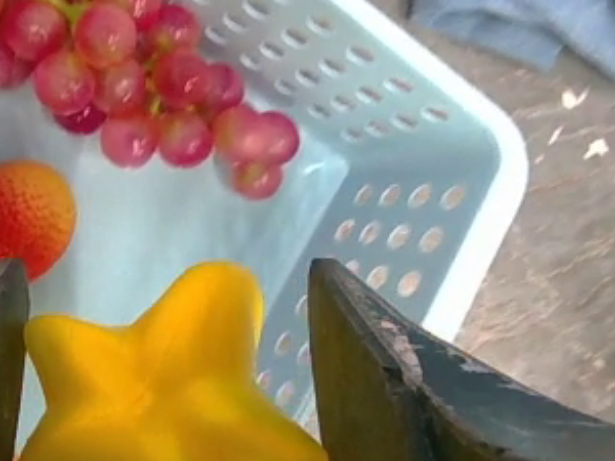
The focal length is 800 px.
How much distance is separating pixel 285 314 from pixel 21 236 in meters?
0.102

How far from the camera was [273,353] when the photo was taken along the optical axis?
277 millimetres

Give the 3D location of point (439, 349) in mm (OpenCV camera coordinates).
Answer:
(16, 15, 106)

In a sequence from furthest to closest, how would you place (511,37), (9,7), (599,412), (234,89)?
(599,412)
(511,37)
(234,89)
(9,7)

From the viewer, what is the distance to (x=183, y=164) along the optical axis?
24.8cm

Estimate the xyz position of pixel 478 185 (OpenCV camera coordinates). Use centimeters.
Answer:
(4.8, -1.3, 23.8)

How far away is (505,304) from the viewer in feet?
1.120

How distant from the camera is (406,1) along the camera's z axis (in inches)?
12.49

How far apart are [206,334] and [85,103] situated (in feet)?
0.394

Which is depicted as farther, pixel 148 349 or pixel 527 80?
pixel 527 80

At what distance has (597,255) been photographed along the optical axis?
1.188ft

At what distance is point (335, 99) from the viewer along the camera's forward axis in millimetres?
261

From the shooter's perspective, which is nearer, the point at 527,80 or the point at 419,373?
the point at 419,373

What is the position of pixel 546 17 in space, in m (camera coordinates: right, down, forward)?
(0.091, -0.083, 0.320)

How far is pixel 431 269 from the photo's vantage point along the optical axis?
0.234 m

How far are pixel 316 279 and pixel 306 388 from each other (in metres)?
0.119

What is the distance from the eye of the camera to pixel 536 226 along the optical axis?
1.140ft

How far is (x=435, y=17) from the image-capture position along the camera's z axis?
31.8cm

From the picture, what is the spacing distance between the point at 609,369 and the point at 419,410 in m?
0.304

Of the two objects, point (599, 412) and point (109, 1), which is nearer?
point (109, 1)

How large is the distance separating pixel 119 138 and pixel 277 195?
2.91 inches

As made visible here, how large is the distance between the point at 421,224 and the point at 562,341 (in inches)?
5.29

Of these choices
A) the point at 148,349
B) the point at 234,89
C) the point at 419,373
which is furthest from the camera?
the point at 234,89
